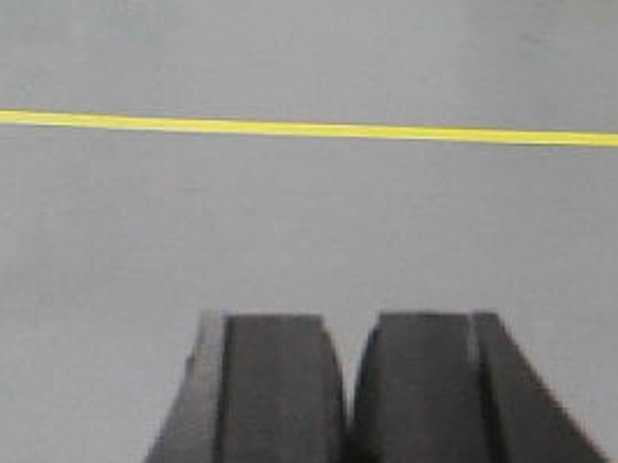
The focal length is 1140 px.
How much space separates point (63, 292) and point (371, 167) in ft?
2.06

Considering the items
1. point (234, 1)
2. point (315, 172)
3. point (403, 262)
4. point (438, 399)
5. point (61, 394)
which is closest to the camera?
point (438, 399)

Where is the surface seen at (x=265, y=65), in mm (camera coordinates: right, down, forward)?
(-101, -372, 2575)

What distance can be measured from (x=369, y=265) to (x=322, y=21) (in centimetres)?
123.7

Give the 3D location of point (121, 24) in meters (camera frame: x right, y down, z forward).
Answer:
(-0.454, -0.499, 2.756)

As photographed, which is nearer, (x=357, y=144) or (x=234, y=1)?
(x=357, y=144)

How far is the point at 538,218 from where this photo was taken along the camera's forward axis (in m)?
1.89

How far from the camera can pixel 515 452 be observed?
0.11m

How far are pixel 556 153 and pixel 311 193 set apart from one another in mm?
483

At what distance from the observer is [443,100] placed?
8.086 feet

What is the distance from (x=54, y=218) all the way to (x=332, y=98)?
0.81 meters

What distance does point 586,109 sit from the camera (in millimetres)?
2460

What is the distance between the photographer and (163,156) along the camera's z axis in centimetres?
204.5

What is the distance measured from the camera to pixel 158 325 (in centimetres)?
173.8

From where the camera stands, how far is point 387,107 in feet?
7.88

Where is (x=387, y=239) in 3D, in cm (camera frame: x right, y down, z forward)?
(12.4, 1.3, 184.1)

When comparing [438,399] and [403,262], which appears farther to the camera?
[403,262]

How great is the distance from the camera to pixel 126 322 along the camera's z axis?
5.462 ft

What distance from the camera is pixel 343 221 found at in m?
1.87

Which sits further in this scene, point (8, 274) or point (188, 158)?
point (188, 158)

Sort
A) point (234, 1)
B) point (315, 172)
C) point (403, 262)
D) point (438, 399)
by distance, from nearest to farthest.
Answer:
point (438, 399) < point (403, 262) < point (315, 172) < point (234, 1)

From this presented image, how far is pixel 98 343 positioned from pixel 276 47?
1.20 metres

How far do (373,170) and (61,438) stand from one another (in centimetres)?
74.2
